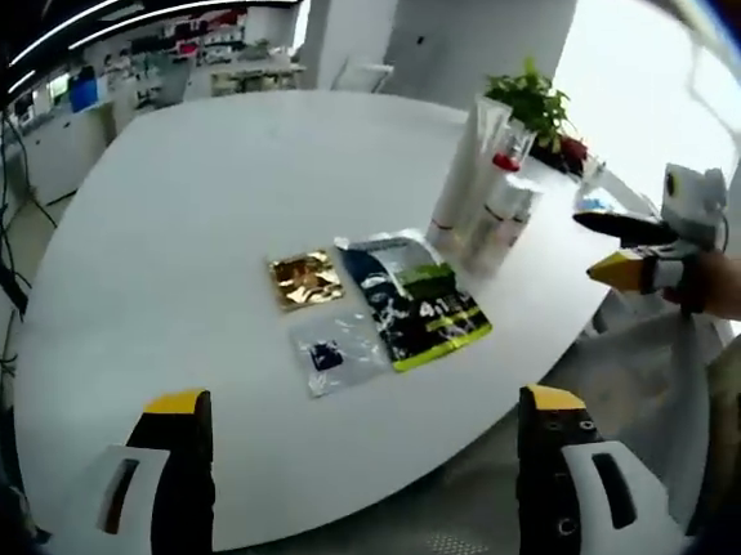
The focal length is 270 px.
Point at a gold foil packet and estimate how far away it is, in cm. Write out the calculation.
Position in the image: (307, 280)
Edges: (276, 287), (335, 272)
Size in pixels = sqrt((335 - 276)^2 + (287 - 272)^2) = 61 px
Real size ≈ 5.9 cm
Depth = focal length * real size / size in pixels = 270 * 5.9 / 61 = 26.1 cm
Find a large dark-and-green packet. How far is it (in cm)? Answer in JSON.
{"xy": [424, 316], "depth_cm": 24.8}
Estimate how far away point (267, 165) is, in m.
0.404
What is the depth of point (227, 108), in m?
0.646
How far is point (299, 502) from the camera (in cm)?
12.9
